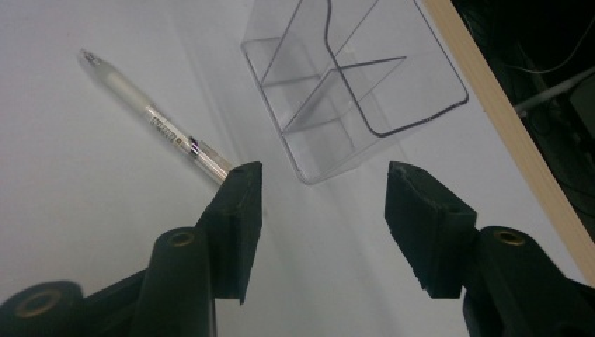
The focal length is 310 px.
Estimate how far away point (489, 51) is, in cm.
149.0
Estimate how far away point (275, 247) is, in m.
0.20
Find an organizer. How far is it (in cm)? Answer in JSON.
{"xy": [358, 80], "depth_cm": 19.2}
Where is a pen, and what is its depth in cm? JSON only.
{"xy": [195, 149], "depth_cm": 19.0}
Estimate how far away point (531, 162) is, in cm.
36.0
